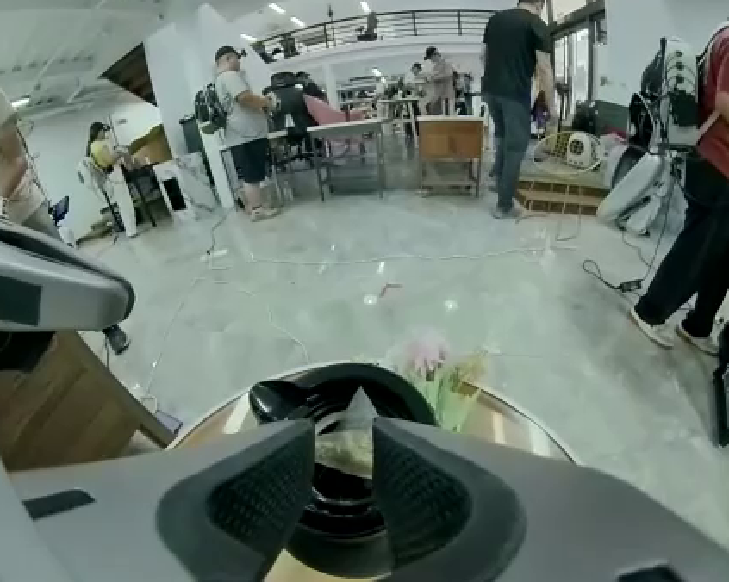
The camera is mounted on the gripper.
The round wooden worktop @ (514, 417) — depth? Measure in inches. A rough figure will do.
12 in
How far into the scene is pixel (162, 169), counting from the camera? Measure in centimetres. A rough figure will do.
247 cm
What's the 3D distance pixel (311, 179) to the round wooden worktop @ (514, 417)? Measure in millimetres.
3142 mm
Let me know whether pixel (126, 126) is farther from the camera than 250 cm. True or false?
true
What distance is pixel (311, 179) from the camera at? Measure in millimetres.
2935 mm
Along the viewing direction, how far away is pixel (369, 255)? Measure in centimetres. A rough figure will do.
162 cm
